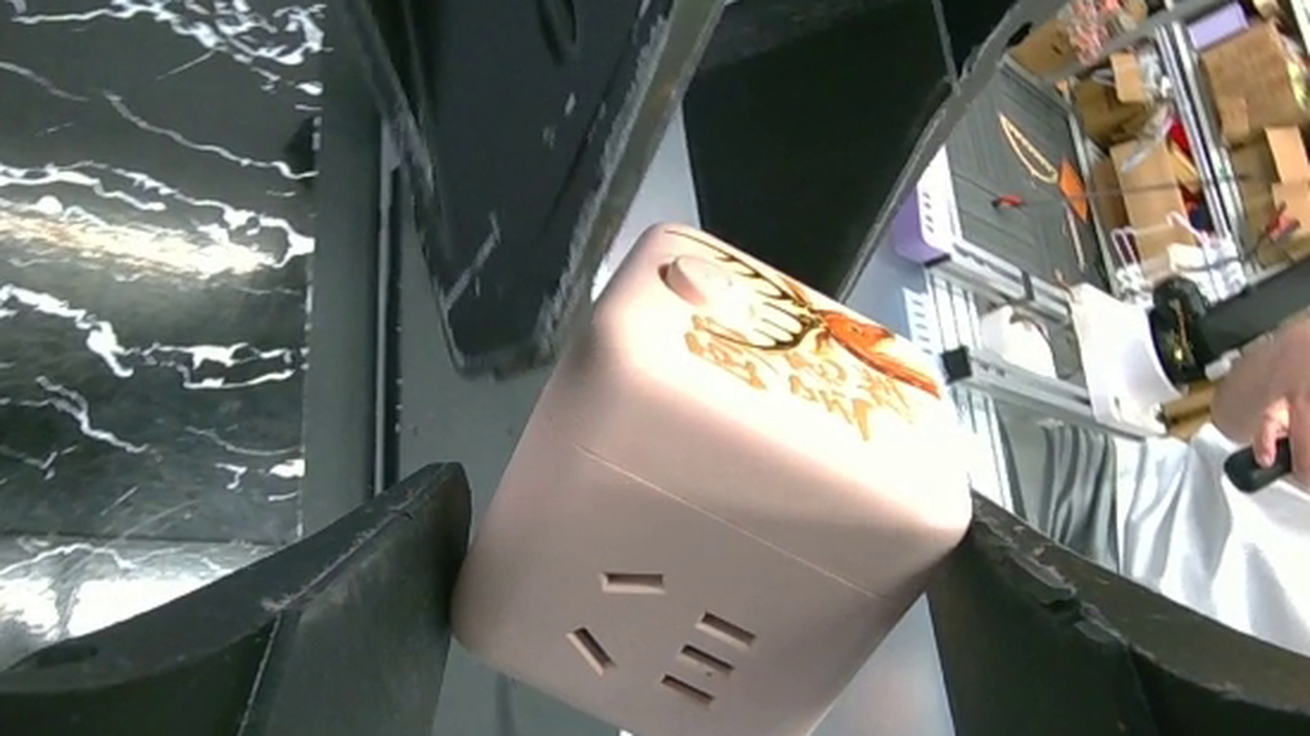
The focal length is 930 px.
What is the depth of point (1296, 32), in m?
3.446
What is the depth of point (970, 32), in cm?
16.2
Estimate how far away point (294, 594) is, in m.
0.090
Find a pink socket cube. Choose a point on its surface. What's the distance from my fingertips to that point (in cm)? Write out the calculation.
Where the fingertips would meet: pixel (696, 496), depth ≈ 14.9 cm
Pink socket cube: pixel (727, 510), depth ≈ 11.5 cm
Forward = object depth - fingertip depth = 11.5 - 14.9 = -3.4 cm
Right of the fingertips ≈ 0.4 cm
Down from the fingertips ≈ -0.3 cm
Distance = √(forward² + right² + down²) = √((-3.4)² + 0.4² + (-0.3)²) = 3.4 cm
